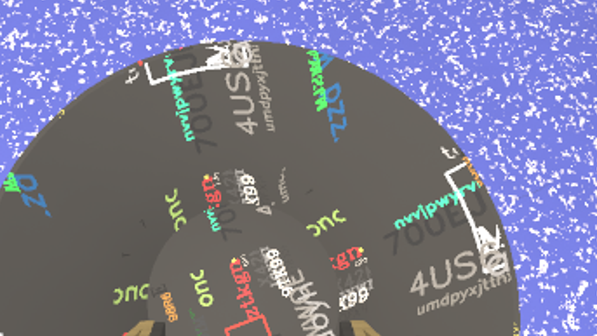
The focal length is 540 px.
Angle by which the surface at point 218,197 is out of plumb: 41°
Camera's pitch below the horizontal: 68°
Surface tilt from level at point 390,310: 51°
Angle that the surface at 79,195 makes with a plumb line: 39°
